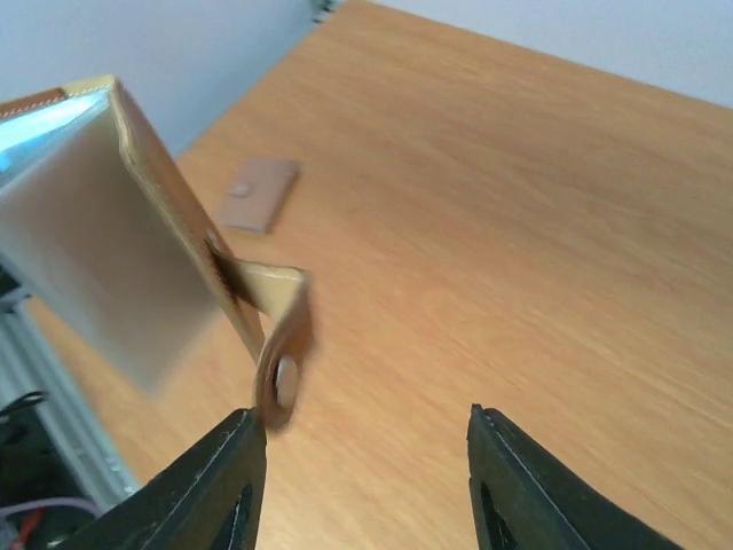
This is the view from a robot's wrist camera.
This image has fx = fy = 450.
> What tool-frame translation puts the tip on the wallet @ [77, 165]? Round it. Say it as you would aloud.
Left by nine centimetres / up by four centimetres / forward by seven centimetres.
